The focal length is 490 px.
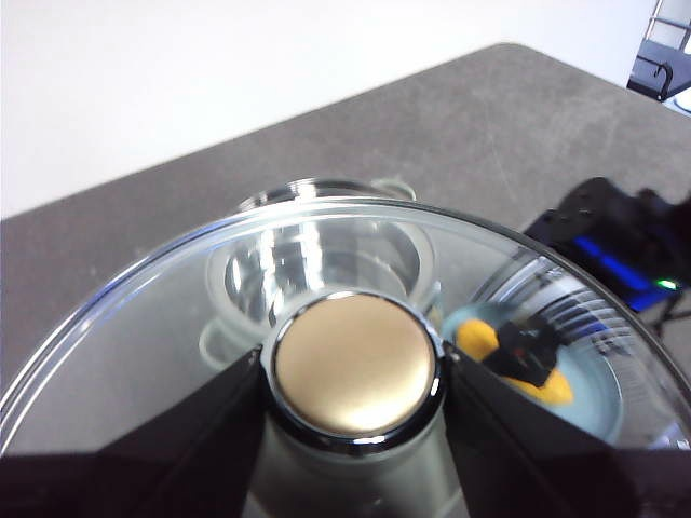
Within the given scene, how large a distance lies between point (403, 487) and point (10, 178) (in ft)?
2.754

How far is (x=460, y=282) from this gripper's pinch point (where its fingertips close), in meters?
0.083

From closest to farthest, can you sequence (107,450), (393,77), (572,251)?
1. (107,450)
2. (572,251)
3. (393,77)

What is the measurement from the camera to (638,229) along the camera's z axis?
0.334m

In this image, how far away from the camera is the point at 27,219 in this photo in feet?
2.560

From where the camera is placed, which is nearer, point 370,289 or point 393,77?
point 370,289

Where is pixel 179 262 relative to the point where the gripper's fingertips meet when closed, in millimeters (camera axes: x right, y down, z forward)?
(-65, -26, 51)

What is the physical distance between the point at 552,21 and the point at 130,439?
4.600 ft

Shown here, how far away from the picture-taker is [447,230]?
0.643ft

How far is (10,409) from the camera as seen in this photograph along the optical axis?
0.146 metres

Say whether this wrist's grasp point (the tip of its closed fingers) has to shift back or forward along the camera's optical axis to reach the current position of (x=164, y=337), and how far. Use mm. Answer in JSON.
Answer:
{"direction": "forward", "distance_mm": 46}

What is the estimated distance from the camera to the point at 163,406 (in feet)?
0.566

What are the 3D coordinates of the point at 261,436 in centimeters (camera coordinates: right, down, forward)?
(-2.2, 4.2, 11.7)

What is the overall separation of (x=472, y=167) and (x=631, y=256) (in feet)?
1.658

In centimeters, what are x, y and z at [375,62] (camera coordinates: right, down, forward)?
(4.3, -40.0, 99.4)

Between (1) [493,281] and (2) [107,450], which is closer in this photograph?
(2) [107,450]

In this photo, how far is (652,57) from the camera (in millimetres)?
1771

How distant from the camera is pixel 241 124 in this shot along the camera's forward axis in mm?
913

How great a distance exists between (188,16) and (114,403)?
742 millimetres

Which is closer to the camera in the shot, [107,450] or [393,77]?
[107,450]

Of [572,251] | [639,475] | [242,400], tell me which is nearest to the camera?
[639,475]

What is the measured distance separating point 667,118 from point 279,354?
3.349 ft

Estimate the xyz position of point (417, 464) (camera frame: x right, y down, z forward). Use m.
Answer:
(0.015, 0.049, 0.118)

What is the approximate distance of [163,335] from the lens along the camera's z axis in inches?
7.05

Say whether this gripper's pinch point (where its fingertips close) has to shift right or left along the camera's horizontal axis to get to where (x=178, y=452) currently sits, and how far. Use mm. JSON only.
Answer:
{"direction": "left", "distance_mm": 28}

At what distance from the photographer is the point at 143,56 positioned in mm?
751

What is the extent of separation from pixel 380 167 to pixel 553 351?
0.666 metres
